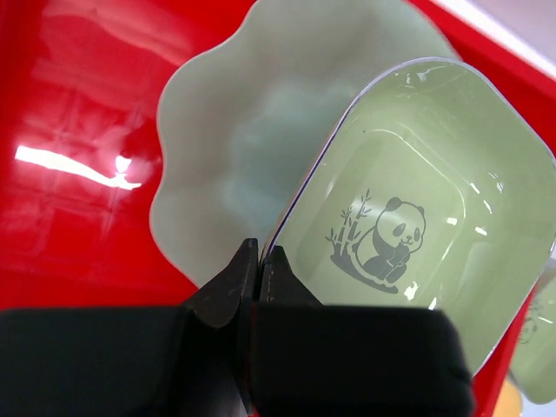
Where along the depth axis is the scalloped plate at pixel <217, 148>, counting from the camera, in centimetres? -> 20.4
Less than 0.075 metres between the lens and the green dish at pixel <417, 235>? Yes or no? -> No
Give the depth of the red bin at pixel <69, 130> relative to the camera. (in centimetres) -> 21.6
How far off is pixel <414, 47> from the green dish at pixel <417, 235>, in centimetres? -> 11.9
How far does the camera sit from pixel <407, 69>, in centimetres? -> 15.6
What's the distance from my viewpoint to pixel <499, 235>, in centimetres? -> 19.0
